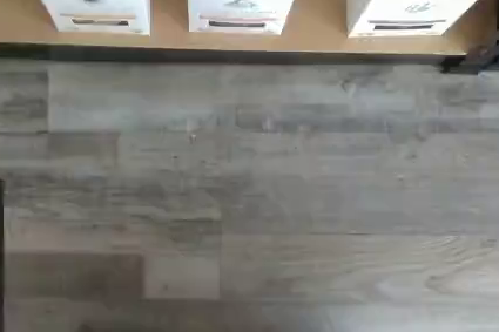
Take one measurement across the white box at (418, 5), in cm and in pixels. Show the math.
Real size ≈ 14.6 cm
Opposite edges: (346, 5), (471, 5)
Size in pixels = 471 − 346 = 125 px
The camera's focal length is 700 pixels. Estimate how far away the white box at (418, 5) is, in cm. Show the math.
Distance from the camera = focal length × real size ÷ size in pixels = 700 × 14.6 ÷ 125 = 81.8 cm
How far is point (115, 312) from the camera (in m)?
0.99
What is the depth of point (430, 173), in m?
0.99
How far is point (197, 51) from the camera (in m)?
0.95
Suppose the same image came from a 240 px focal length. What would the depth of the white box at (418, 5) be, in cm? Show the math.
Distance from the camera = focal length × real size ÷ size in pixels = 240 × 14.6 ÷ 125 = 28.0 cm
